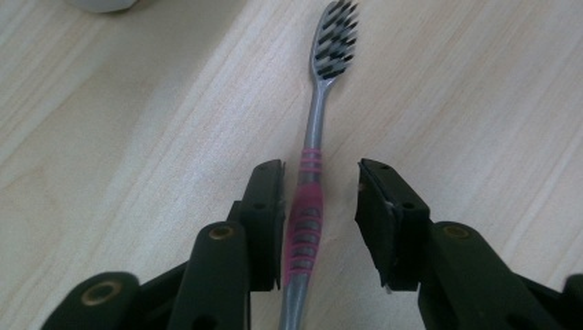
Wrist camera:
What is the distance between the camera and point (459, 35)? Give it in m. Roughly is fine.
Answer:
approximately 0.12 m
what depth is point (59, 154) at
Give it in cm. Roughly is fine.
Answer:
approximately 11 cm
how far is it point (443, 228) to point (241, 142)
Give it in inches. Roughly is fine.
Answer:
approximately 3 in
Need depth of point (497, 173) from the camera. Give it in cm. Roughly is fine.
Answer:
approximately 13 cm
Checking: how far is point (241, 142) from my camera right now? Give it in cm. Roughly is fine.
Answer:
approximately 12 cm
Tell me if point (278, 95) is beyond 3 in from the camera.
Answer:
yes
